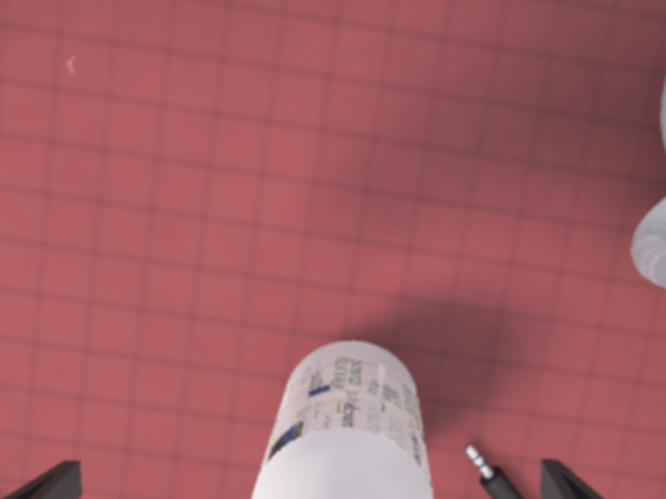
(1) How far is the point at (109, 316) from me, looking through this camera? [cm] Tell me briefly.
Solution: 24.9 cm or so.
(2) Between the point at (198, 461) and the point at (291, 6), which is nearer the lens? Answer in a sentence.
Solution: The point at (291, 6) is nearer.
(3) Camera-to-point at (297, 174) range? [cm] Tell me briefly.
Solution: Looks like 23.5 cm.
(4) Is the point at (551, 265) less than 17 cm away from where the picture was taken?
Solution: No.
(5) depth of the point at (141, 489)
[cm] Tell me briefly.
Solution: Depth: 26.1 cm.
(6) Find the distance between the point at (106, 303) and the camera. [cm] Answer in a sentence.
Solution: It's about 24.8 cm away.
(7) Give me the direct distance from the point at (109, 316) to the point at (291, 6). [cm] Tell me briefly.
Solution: Somewhere around 12.3 cm.
